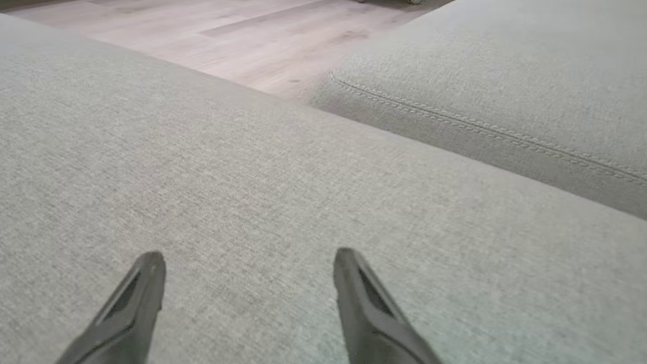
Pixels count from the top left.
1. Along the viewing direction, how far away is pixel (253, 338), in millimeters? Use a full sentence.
Pixel (253, 338) appears at a camera distance of 112 millimeters.
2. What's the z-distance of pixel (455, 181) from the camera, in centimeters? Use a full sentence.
The camera is separated from pixel (455, 181) by 22.0 centimeters.
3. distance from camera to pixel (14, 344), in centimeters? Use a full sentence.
Looking through the camera, pixel (14, 344) is about 9.5 centimeters away.
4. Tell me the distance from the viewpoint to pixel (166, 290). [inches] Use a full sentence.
Pixel (166, 290) lies at roughly 4.7 inches from the camera.
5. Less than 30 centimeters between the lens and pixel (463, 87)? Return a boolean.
false
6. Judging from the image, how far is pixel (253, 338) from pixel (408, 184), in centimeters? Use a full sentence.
The direct distance between pixel (253, 338) and pixel (408, 184) works out to 11.8 centimeters.
